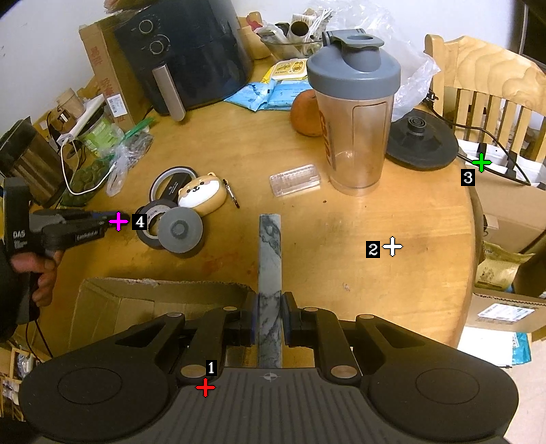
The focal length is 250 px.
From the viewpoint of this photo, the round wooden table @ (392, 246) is 11 in away.
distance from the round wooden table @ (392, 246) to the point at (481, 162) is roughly 12 in
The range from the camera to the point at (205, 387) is 2 in.
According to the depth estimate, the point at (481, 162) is 13 in from the camera.
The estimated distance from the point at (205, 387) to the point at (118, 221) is 12 in.
